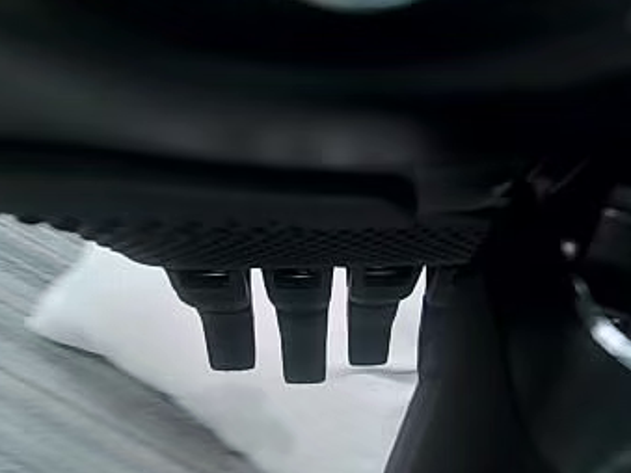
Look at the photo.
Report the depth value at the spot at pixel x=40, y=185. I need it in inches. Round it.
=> 3 inches
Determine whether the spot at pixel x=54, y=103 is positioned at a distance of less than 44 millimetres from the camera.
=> no
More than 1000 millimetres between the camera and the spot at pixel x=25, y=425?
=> no
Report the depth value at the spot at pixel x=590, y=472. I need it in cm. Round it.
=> 5 centimetres
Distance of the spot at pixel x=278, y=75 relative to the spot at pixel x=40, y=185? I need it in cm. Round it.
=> 3 centimetres
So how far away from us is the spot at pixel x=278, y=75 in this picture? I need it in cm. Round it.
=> 6 centimetres
